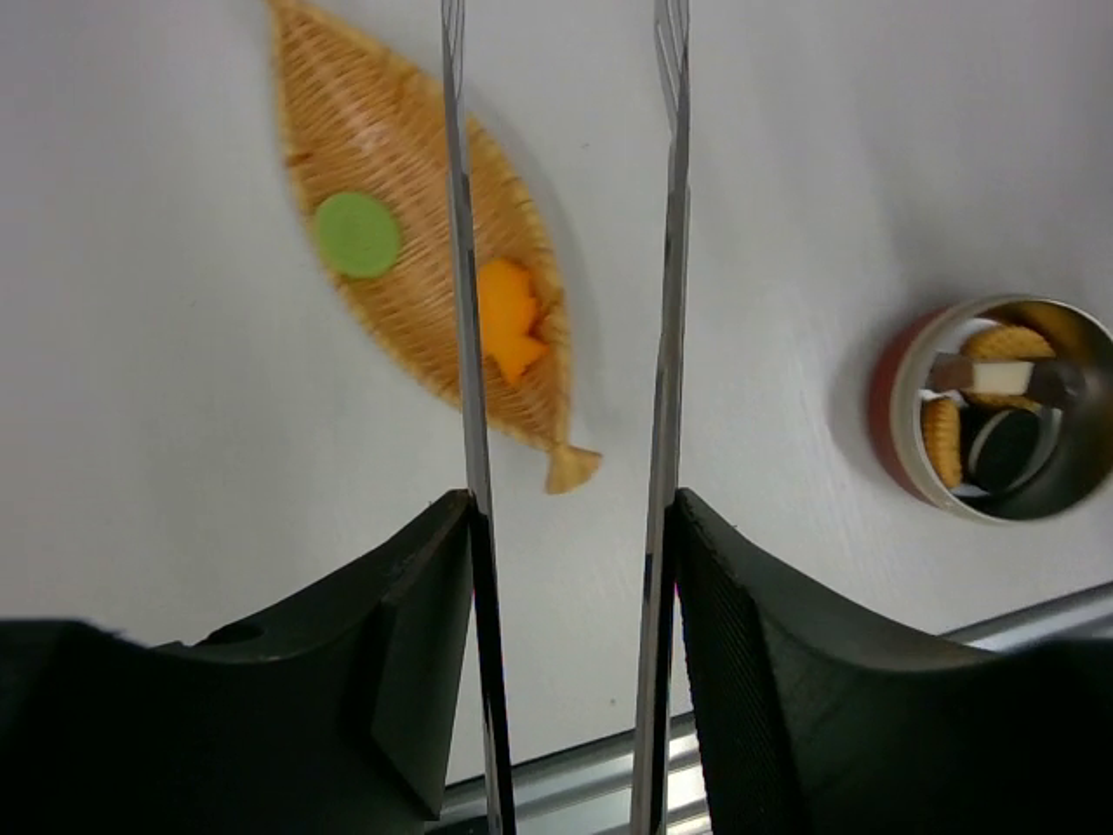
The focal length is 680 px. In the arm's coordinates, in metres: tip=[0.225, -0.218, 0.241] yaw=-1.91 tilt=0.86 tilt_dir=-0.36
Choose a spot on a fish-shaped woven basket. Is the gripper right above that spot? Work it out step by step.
Fish-shaped woven basket: at (360, 113)
Where the gripper would land: (564, 454)
Error right in the picture: about -0.103 m
Error up in the picture: about 0.174 m
Picture right, in the arm's axes = (cos(yaw), sin(yaw)) = (cos(-1.91), sin(-1.91)) = (-0.333, -0.943)
Picture up, in the arm's axes = (-sin(yaw), cos(yaw)) = (0.943, -0.333)
Move = error right * picture right + error up * picture up = -0.103 * (-0.333, -0.943) + 0.174 * (0.943, -0.333) = (0.198, 0.039) m
Goal = tip + move = (0.225, -0.218) + (0.198, 0.039) = (0.423, -0.179) m
Distance to move = sqrt(0.198^2 + 0.039^2) = 0.202 m
Lined up (within 0.02 m)? 0.202 >= 0.02, so no
